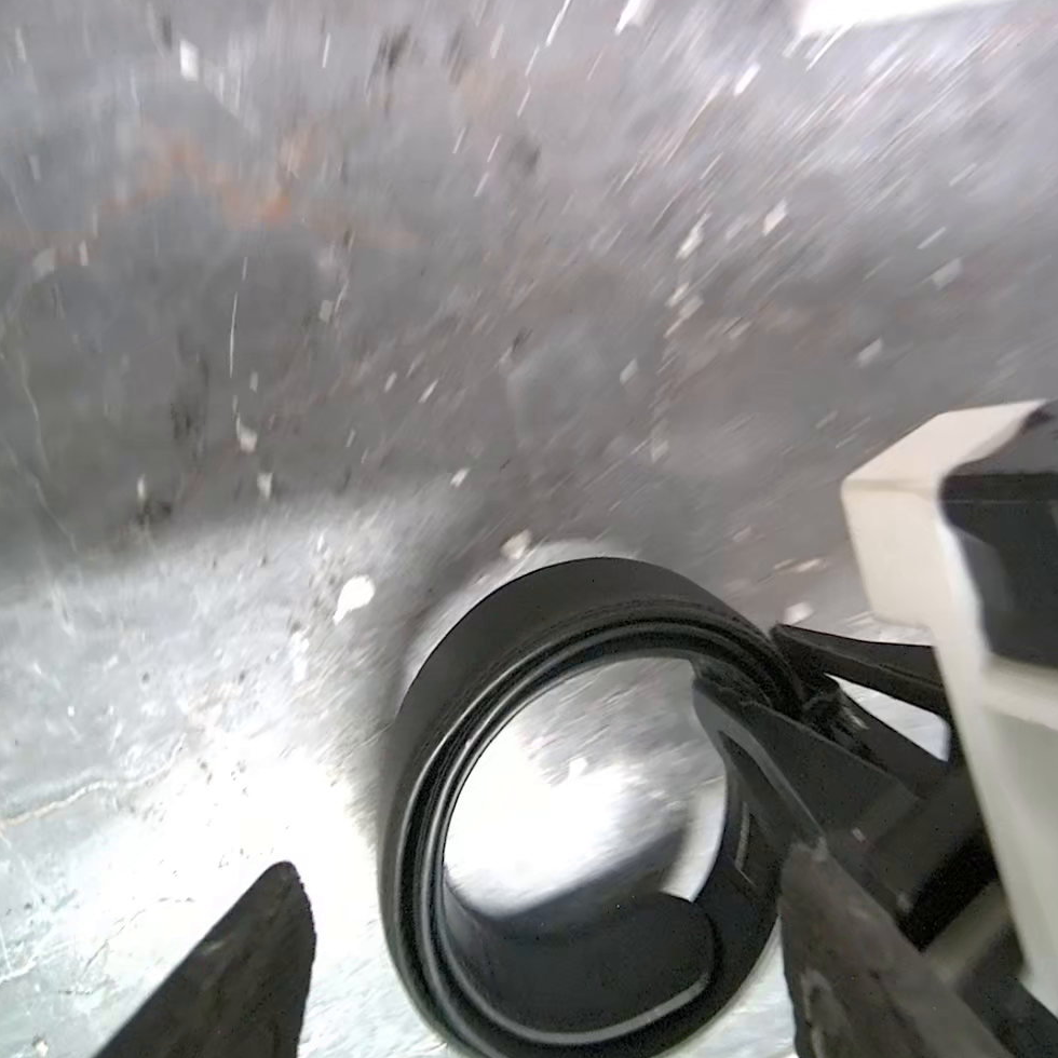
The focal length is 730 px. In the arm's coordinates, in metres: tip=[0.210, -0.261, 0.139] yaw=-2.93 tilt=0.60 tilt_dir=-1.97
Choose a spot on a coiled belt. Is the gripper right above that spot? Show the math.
Coiled belt: pixel (411, 817)
Spot straight below the gripper: (427, 753)
Gap right in the image ≈ -0.003 m
Gap up in the image ≈ -0.015 m
Image right, in the arm's axes = (cos(yaw), sin(yaw)) = (cos(-2.93), sin(-2.93)) = (-0.978, -0.210)
Image up, in the arm's axes = (-sin(yaw), cos(yaw)) = (0.210, -0.978)
Move = gap right × image right + gap up × image up = -0.003 × (-0.978, -0.210) + (-0.015) × (0.210, -0.978) = (0.000, 0.015) m
New position = tip + move = (0.210, -0.261) + (0.000, 0.015) = (0.210, -0.246) m
Length of the move = √(0.000² + 0.015²) = 0.015 m
Lined up (within 0.02 m)? 0.015 < 0.02, so yes
